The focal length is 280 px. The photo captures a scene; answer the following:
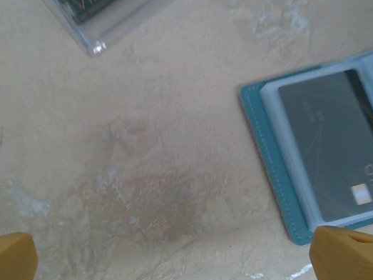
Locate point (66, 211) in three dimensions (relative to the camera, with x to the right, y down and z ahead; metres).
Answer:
(-0.077, 0.046, 0.173)

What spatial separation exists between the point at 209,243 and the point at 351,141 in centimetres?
10.6

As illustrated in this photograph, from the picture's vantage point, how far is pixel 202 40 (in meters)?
0.20

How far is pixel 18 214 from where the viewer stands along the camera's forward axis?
6.75 inches

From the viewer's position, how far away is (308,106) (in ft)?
0.58

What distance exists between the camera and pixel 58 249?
16.8 cm

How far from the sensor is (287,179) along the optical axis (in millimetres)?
175

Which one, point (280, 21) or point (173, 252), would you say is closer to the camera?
point (173, 252)

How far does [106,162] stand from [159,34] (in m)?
0.10

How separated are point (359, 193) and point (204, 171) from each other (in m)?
0.09

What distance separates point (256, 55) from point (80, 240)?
0.559 feet

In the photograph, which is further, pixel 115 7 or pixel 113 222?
pixel 115 7

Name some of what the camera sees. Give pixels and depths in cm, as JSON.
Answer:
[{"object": "holder", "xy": [327, 156], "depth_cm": 17.1}]

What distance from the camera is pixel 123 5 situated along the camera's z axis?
0.20m

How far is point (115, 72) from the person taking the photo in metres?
0.19

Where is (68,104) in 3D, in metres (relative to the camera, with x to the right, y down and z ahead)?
(-0.082, -0.025, 0.188)

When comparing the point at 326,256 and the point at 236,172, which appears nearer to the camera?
the point at 326,256

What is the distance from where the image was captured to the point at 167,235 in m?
0.17
